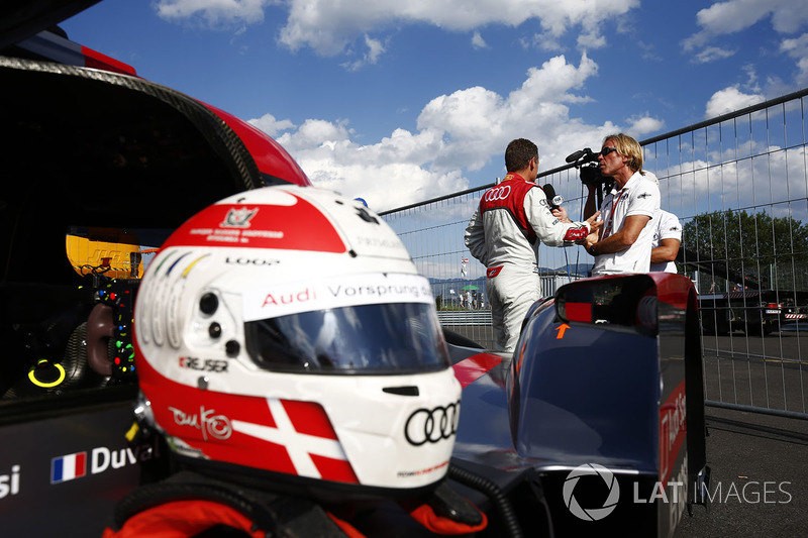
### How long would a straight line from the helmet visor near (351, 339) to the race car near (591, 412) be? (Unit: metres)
Roughly 0.424 m.

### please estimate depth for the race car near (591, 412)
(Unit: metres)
Close to 1.115 m.

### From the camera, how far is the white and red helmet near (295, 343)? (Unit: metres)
That's 0.862 m.

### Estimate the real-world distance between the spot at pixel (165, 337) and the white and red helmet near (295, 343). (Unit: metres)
They're about 0.155 m apart.

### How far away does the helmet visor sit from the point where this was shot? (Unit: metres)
It's about 0.868 m away.

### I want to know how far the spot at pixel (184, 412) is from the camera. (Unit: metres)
I'd say 0.881 m.

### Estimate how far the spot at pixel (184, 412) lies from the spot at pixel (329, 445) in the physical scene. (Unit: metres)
I'd say 0.173 m.

